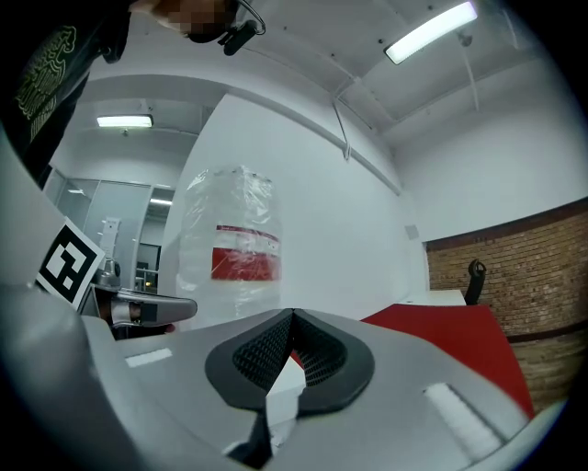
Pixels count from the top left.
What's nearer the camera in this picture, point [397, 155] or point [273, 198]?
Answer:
Point [273, 198] is closer.
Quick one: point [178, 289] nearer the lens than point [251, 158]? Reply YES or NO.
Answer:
YES
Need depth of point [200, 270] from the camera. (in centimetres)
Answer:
Estimated at 22 centimeters.
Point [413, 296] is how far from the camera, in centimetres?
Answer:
Looks like 110 centimeters.
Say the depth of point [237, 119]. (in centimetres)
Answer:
Roughly 58 centimeters.
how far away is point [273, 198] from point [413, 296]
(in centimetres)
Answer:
It's about 165 centimeters.
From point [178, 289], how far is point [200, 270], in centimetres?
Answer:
My estimate is 9 centimeters.
